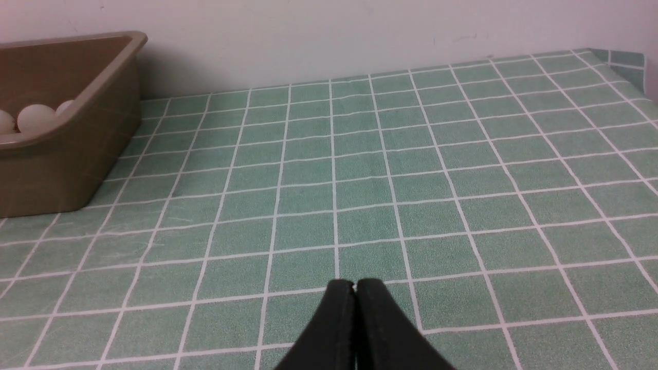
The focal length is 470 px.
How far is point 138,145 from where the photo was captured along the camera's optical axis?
1.599 feet

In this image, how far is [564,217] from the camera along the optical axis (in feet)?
1.120

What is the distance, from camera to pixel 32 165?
0.366 meters

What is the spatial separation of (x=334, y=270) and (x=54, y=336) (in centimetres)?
18.6

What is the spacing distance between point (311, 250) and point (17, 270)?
0.225m

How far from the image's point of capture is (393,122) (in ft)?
1.557

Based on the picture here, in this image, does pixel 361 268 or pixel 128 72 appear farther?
pixel 128 72

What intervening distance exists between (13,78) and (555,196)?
1.858 feet

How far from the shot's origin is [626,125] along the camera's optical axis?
42.9 centimetres

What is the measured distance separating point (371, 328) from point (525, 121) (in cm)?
41.3

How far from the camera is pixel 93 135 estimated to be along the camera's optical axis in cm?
41.0

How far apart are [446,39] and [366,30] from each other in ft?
0.316

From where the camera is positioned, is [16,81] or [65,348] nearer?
[65,348]

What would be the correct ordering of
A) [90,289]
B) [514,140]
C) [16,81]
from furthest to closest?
[16,81], [514,140], [90,289]

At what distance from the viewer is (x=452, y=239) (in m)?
0.334

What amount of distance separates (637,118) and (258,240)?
1.195 feet

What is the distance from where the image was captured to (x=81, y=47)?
0.502m

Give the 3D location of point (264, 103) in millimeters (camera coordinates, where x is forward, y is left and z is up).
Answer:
(538, 86, 104)

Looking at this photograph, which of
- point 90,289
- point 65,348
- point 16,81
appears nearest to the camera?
point 65,348

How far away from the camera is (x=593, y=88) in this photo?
0.490 meters

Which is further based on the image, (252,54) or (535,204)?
(252,54)

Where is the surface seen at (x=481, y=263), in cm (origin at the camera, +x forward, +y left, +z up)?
(31.5, -9.6, -4.7)

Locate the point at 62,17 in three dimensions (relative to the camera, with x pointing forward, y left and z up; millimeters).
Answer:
(522, 309, 197)
